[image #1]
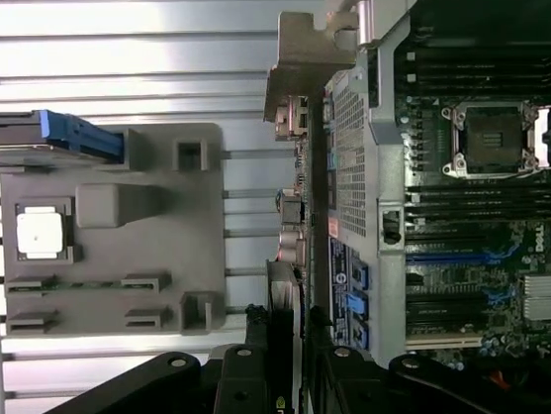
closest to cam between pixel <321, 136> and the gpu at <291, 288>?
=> the gpu at <291, 288>
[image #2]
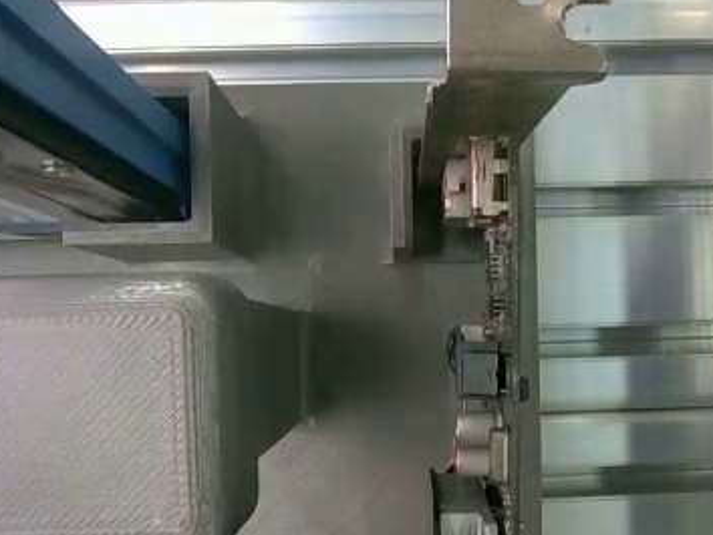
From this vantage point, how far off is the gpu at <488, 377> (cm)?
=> 13.8 centimetres
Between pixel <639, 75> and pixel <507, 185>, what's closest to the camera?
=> pixel <507, 185>
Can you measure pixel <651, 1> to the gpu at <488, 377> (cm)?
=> 14.2 centimetres
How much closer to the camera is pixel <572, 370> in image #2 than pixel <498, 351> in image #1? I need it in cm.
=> 17.7 centimetres
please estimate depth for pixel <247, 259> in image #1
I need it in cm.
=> 39.9 centimetres
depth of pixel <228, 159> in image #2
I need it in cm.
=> 19.8 centimetres
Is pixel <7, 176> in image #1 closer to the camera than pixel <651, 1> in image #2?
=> no
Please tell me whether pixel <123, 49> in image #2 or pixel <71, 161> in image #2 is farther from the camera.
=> pixel <123, 49> in image #2
